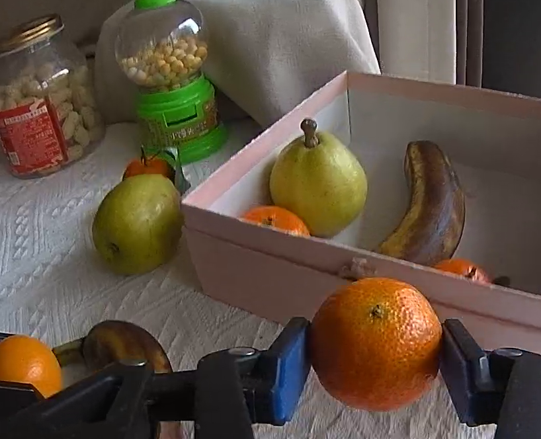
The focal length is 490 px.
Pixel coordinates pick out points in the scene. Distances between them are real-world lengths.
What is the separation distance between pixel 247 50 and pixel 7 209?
0.266 metres

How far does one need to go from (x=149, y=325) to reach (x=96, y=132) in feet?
0.921

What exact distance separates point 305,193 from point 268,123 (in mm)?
144

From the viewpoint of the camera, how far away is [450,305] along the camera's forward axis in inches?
7.45

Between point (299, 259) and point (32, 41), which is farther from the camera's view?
point (32, 41)

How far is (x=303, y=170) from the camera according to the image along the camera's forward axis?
0.946 feet

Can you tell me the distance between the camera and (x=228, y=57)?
0.410m

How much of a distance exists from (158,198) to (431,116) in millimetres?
206

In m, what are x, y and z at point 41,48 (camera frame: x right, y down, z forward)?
(-0.228, -0.159, 0.422)

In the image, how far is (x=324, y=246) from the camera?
0.212 metres

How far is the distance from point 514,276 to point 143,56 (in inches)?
13.06

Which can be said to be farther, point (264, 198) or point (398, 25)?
point (398, 25)

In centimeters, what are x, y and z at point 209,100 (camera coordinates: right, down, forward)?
(-5.6, -10.4, 42.7)

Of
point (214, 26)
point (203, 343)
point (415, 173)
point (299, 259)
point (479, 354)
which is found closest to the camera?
point (479, 354)

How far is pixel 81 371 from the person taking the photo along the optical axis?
258mm

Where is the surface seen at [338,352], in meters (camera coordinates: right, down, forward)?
(0.016, 0.033, 0.120)

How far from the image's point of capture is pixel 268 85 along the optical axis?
0.398 metres

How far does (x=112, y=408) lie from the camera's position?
0.077 m

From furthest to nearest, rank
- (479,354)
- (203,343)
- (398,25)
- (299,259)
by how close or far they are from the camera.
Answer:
(398,25), (203,343), (299,259), (479,354)

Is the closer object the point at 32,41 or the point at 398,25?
the point at 32,41

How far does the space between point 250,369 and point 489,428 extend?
14.5 centimetres

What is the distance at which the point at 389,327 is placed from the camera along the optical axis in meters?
0.117

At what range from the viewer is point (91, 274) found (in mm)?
327
